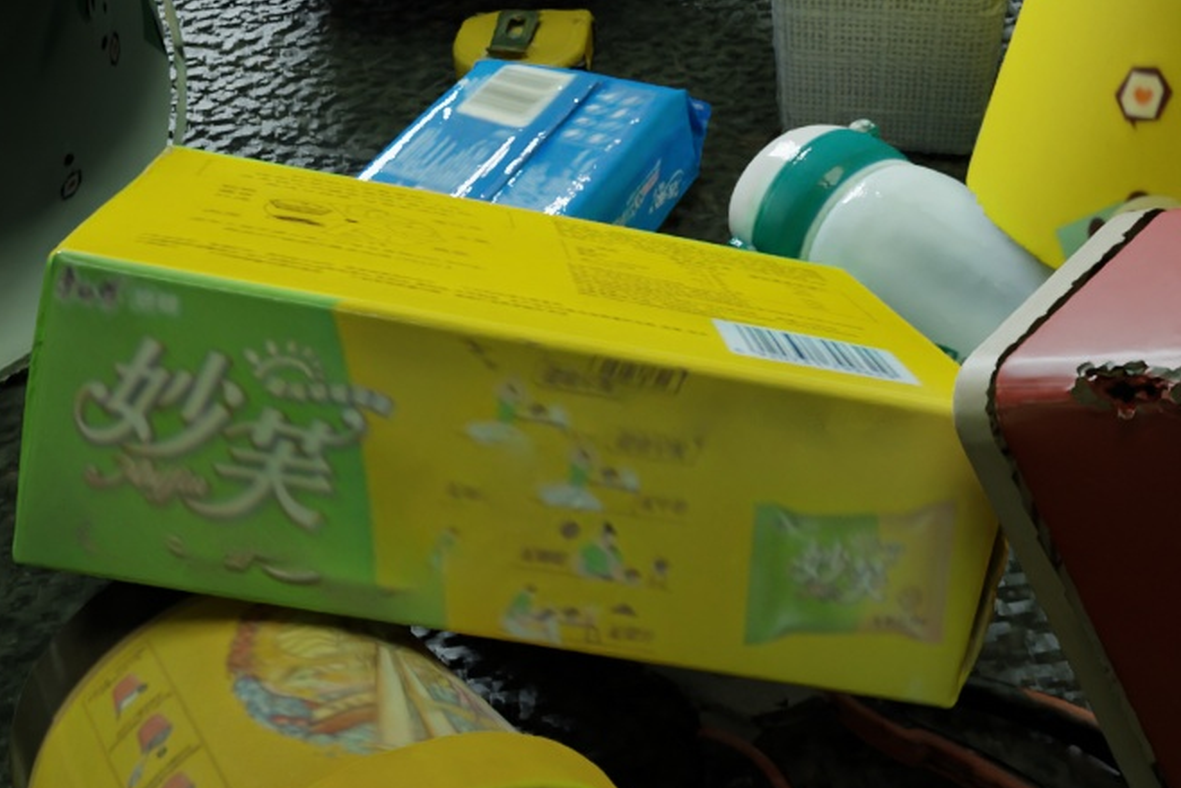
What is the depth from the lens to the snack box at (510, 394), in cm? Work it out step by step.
Edge pixels: (28, 369), (999, 532)
Physical size across the line of sight ≈ 24.7 cm
Size in the image = √((999 − 28)² + (532 − 369)²) = 985 px
Focal length ≈ 1650 px
Depth = focal length × physical size / size in the image = 1650 × 24.7 / 985 = 41.4 cm
